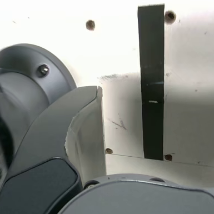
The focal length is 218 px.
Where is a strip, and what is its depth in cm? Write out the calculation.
Position in the image: (151, 81)
Edges: (140, 82), (163, 82)
Span in the image = 163 - 140 = 23 px
True span ≈ 2.0 cm
Depth = focal length × true span / span in the image = 218 × 2.0 / 23 = 19.0 cm
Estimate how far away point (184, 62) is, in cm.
17.5
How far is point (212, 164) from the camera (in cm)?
21.2
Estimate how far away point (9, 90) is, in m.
0.177
